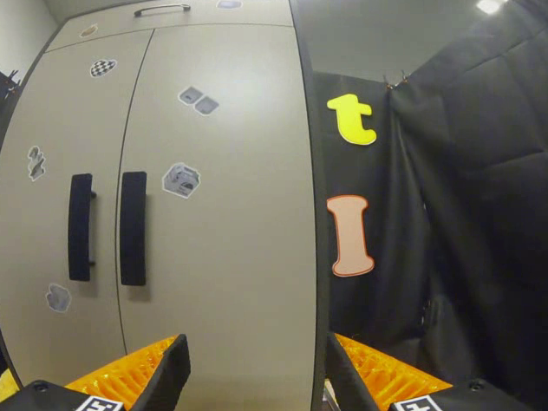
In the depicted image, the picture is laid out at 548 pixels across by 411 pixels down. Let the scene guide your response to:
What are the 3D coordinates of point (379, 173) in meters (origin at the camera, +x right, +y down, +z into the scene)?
(0.388, -0.135, 0.970)

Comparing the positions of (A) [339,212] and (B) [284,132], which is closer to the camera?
(B) [284,132]

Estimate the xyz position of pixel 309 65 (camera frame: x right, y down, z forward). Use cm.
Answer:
(5.6, -23.9, 36.9)

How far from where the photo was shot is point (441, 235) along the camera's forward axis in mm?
832

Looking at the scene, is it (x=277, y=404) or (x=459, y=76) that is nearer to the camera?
(x=277, y=404)

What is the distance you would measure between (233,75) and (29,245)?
0.396 meters

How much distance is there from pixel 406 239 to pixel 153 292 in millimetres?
872

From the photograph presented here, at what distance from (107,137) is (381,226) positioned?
0.874 m

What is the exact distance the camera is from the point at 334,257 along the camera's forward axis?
87.3cm

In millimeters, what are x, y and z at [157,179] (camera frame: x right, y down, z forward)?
(-139, -38, 313)

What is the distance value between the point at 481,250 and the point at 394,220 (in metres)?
0.344

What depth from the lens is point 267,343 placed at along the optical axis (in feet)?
0.951

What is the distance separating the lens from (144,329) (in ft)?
0.896

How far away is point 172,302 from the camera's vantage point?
286 mm

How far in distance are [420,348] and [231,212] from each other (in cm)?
94.4

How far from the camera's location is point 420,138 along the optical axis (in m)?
0.904

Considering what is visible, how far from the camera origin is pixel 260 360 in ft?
0.932

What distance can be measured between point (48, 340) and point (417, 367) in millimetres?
1084

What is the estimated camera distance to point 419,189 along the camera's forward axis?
0.932 m

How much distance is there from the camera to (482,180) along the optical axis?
65.6 centimetres

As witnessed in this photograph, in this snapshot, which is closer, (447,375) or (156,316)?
(156,316)
